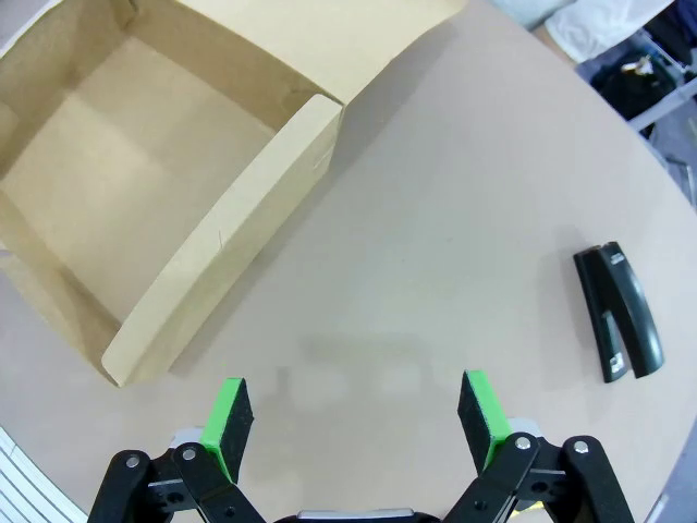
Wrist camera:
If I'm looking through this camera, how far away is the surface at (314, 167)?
9.0 in
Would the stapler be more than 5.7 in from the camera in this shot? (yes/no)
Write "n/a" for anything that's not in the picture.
Yes
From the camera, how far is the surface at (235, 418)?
4.6 in
